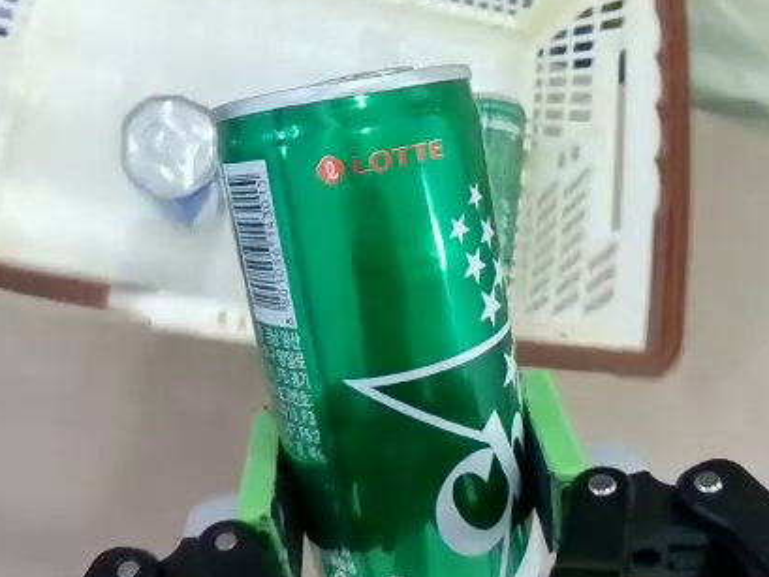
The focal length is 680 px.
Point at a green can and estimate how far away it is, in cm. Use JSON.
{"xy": [354, 179], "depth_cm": 10.5}
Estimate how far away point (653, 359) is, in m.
0.28
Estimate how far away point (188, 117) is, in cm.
32.2
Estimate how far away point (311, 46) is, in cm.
47.8
